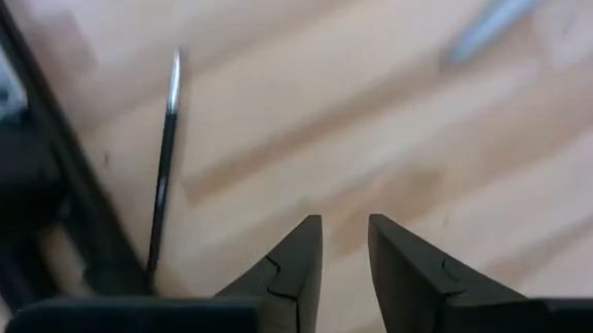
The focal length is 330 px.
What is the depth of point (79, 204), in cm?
18.5
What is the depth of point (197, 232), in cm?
20.7
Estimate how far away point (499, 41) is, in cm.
19.0
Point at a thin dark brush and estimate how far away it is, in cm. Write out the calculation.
Pixel: (167, 156)
Opposite edges: (150, 282), (179, 52)
Size in pixels = √((179 - 150)² + (282 - 52)²) = 232 px
Physical size ≈ 14.1 cm
Depth = focal length × physical size / size in pixels = 330 × 14.1 / 232 = 20.1 cm
